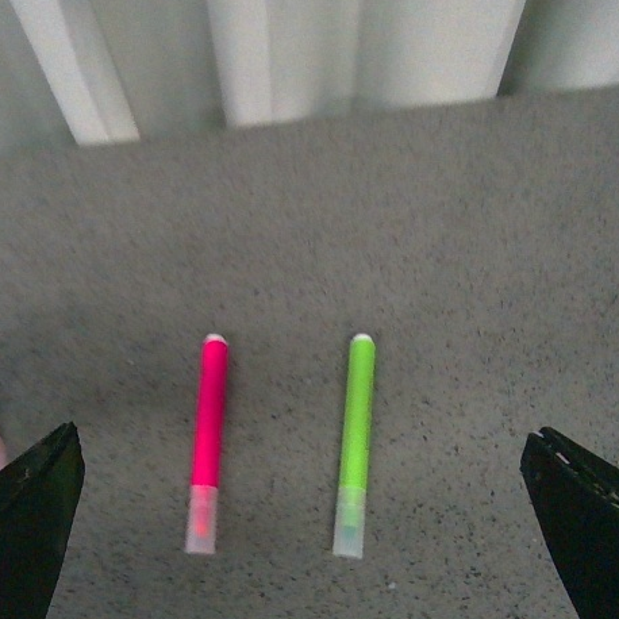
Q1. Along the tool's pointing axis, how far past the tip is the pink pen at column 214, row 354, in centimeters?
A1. It's 21.7 cm.

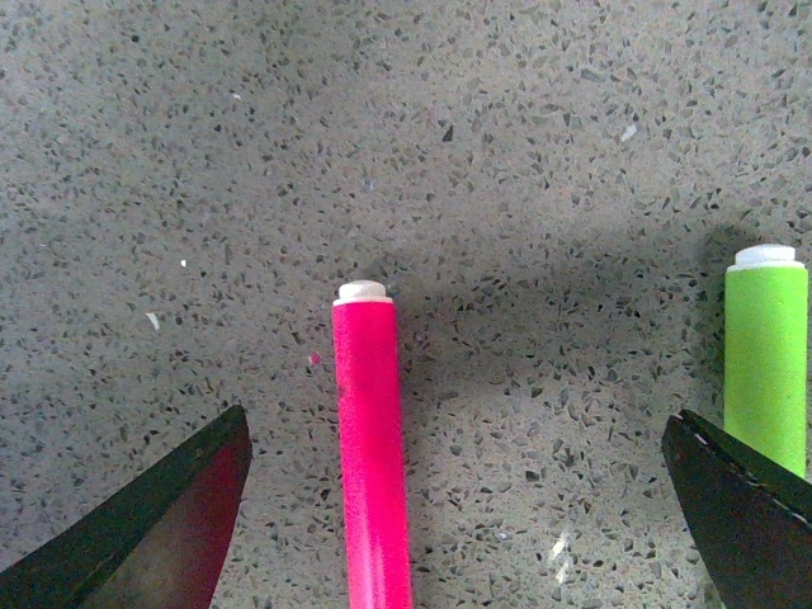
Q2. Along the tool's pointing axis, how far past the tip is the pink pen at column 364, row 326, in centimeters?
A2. It's 2.6 cm.

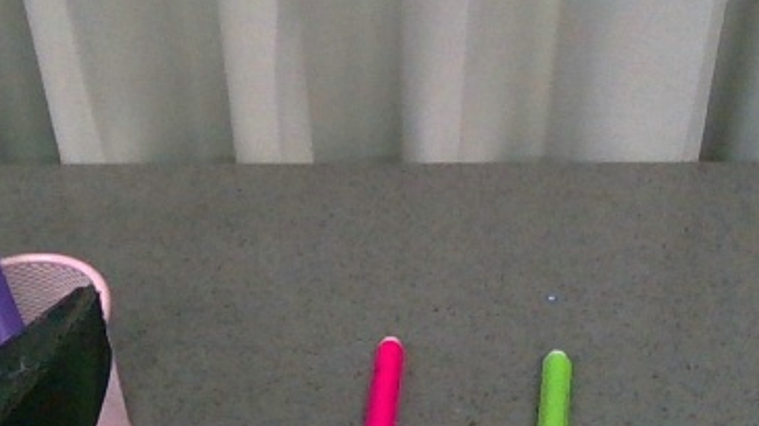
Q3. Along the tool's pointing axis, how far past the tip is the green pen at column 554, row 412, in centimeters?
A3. It's 22.3 cm.

